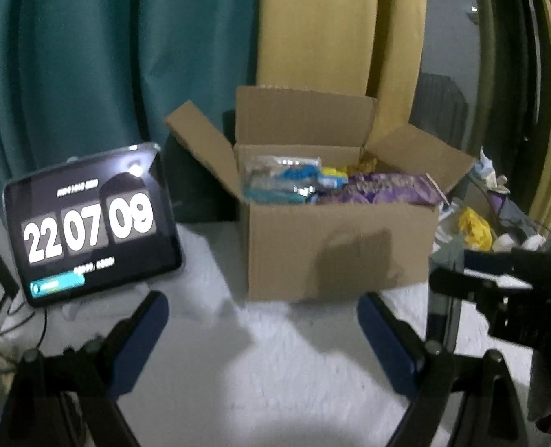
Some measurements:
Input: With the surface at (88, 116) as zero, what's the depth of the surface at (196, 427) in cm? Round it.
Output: -10 centimeters
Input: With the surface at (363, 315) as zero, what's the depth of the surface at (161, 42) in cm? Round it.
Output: 13 centimeters
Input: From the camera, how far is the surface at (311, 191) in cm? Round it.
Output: 27 centimeters
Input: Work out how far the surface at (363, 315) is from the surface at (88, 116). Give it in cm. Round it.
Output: 40 centimeters
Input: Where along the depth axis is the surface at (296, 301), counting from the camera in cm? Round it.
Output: 31 centimeters
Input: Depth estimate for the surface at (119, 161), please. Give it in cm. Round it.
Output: 27 centimeters
